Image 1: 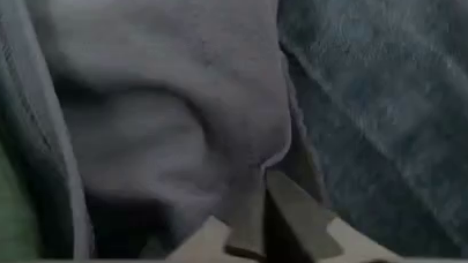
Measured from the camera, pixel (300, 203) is 0.082 metres away.
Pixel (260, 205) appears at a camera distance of 0.082 metres.
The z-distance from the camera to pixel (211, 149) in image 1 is 0.140 metres.
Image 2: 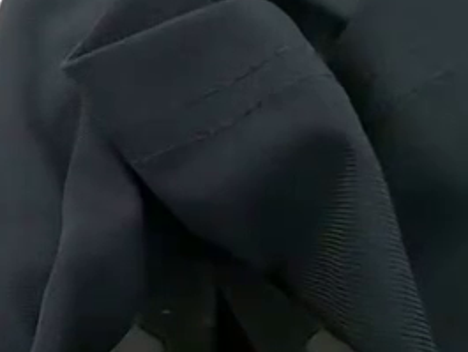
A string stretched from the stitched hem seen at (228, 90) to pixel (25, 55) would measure 0.059 metres.
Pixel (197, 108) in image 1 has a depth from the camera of 0.137 metres.
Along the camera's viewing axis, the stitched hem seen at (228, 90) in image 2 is 0.104 metres out.
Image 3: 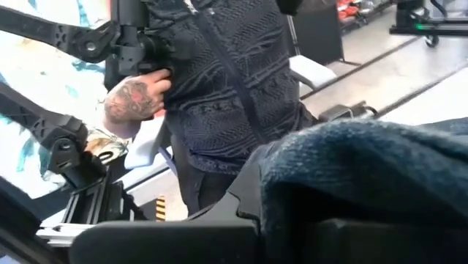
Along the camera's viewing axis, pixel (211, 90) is 0.428 metres out.
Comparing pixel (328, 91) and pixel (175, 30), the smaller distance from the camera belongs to pixel (175, 30).
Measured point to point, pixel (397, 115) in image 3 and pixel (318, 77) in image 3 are 0.237 metres apart.
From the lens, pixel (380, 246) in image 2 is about 0.096 metres away.
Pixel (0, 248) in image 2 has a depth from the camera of 0.117 metres.
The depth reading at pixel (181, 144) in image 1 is 0.134 metres.
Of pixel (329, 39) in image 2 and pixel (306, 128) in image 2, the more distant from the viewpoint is pixel (329, 39) in image 2.
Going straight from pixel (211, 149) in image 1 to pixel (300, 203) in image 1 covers 0.063 metres.
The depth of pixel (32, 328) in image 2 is 0.113 metres.
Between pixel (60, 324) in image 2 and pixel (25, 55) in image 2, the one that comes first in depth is pixel (60, 324) in image 2.
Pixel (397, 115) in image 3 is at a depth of 0.397 metres.
